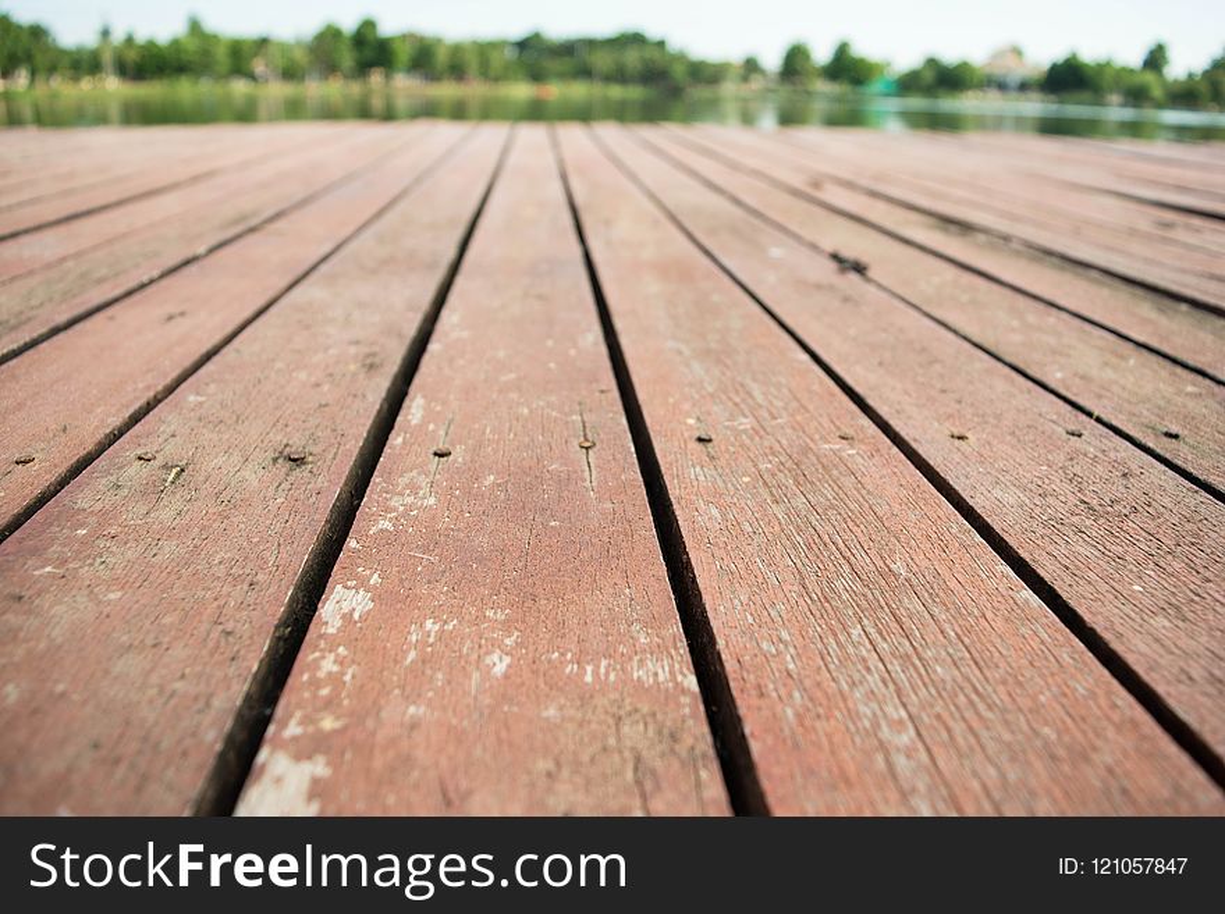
I'd like the distance from the camera to pixel (589, 732).
Options: 47 cm | 30 cm
47 cm
I'd like the distance from the camera to pixel (1082, 662).
Options: 21 cm | 34 cm | 83 cm | 53 cm
53 cm
Tell me how far into the scene the weathered wood plank at (501, 572) sits, measured from the camera.
Options: 59 cm | 344 cm | 191 cm | 106 cm
59 cm
camera to pixel (660, 749) distance pls
Options: 84 cm | 153 cm | 46 cm
46 cm
Depth estimate for pixel (522, 678), please.
Options: 390 cm | 197 cm | 50 cm | 100 cm
50 cm
how far away is the weathered wood plank at (501, 572) from pixel (589, 732)
Options: 7 cm | 3 cm | 15 cm
15 cm
